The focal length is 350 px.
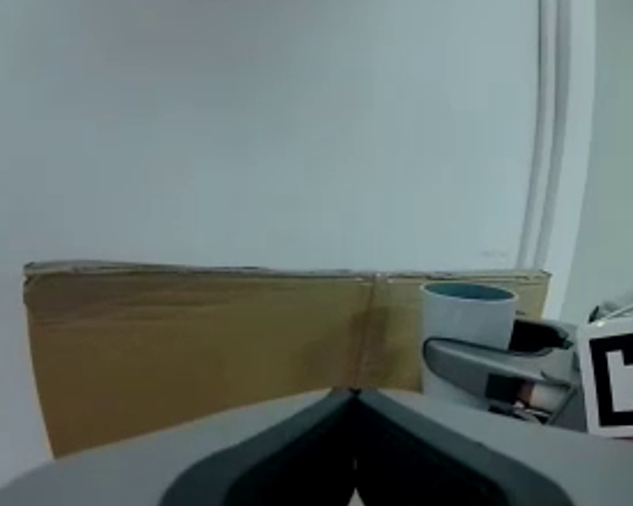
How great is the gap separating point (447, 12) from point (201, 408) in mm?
501

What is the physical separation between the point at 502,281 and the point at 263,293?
0.303m

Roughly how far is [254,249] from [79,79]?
0.686ft

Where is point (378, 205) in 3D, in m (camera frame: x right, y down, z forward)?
(0.066, -0.050, 0.364)

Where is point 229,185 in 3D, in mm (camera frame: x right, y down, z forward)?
(-78, -59, 300)

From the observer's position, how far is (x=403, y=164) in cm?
36.4

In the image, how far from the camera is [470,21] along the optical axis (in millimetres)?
357

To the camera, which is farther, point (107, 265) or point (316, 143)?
point (316, 143)

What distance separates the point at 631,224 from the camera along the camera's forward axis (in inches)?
40.55

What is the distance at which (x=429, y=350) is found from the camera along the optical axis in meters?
0.253

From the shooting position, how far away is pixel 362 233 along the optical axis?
0.363 meters

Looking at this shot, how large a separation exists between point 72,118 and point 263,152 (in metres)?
0.164

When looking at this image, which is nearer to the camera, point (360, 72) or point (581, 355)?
point (581, 355)

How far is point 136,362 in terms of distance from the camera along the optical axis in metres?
0.263

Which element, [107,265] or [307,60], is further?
[307,60]

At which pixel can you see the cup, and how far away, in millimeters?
(470, 316), 242 millimeters

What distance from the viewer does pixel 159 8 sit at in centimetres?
24.0

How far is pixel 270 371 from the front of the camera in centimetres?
30.7
